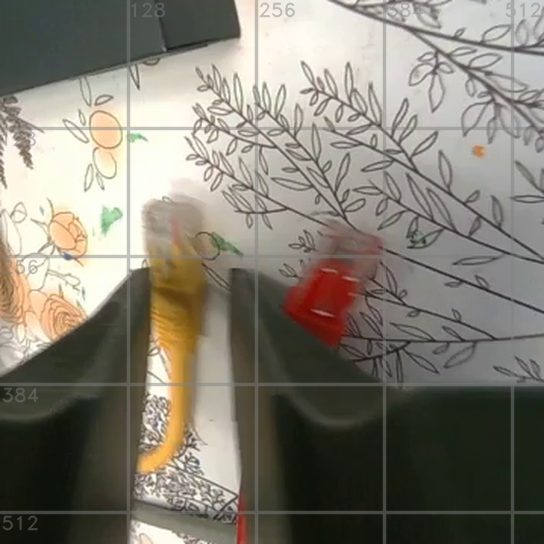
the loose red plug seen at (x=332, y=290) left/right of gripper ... Right.
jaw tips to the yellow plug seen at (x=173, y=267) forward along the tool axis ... 1.0 centimetres.
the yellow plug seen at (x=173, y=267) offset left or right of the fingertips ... 0.5 centimetres to the left.
